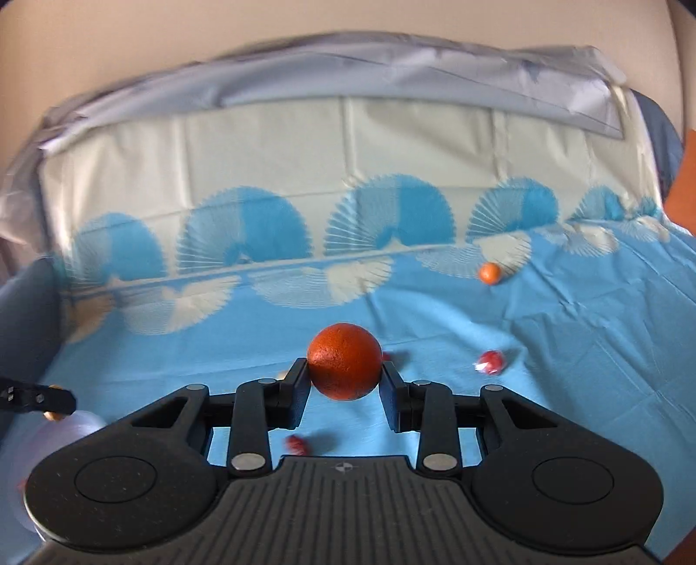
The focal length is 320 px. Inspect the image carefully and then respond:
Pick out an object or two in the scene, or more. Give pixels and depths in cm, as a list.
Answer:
- orange (344, 360): 12.6 cm

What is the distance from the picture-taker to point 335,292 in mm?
543

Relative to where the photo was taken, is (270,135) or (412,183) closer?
(270,135)

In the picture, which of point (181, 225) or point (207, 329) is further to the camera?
point (181, 225)

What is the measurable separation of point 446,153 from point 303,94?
298 millimetres

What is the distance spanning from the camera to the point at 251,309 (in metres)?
0.529

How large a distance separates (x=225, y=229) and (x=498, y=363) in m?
0.513

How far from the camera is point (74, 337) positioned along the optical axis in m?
0.500

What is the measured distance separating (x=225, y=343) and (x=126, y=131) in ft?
1.566

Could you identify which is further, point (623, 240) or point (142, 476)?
point (623, 240)

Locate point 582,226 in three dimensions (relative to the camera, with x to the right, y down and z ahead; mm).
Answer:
(576, -160, 628)

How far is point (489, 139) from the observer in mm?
581

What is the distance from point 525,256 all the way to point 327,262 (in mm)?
385

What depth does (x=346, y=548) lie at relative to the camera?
3.7 cm

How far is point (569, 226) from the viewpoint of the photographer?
629 millimetres

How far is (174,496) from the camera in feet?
0.142

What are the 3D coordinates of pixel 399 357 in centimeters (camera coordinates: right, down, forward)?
(6.6, 8.2, 39.9)

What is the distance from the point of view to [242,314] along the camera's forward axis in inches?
20.44
